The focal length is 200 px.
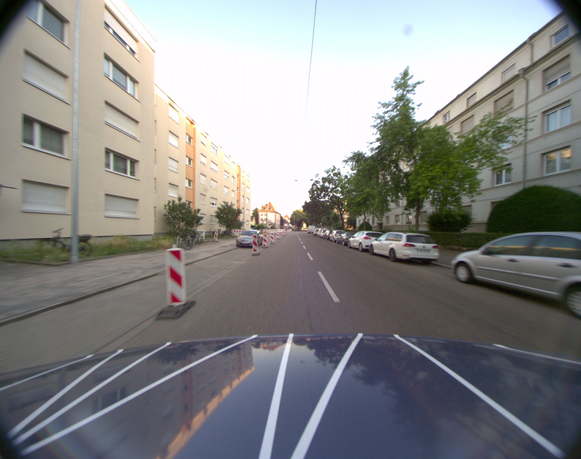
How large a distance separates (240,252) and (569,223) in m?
17.7

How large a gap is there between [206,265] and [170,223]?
45.9ft

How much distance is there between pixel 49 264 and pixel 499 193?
29145 mm

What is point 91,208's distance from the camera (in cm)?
1138

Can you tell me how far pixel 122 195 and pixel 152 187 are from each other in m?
2.67

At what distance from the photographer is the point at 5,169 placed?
8.11m

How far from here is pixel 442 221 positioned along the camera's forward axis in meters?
17.5

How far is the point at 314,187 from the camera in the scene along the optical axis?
4291 centimetres

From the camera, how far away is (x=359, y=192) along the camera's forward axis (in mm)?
29534

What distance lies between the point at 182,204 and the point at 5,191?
41.3 feet

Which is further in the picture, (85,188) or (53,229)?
(85,188)

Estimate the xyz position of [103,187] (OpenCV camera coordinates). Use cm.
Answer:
(-1109, -259, 1203)

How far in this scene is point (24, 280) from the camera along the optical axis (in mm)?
6123

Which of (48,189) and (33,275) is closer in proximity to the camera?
(33,275)

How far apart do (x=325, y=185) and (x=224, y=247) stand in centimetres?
2550

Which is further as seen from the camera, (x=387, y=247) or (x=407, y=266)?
(x=387, y=247)

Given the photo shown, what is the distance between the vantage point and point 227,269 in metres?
8.69

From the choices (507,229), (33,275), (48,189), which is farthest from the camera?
(507,229)

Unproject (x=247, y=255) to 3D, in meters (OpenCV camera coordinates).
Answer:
(-2.88, 1.52, 13.33)

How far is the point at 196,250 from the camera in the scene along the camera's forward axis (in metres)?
14.6

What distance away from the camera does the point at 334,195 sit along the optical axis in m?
38.0

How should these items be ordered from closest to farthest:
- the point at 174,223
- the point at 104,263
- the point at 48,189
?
the point at 104,263, the point at 48,189, the point at 174,223

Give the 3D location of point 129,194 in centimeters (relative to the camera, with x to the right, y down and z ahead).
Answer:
(-1095, -250, 1378)
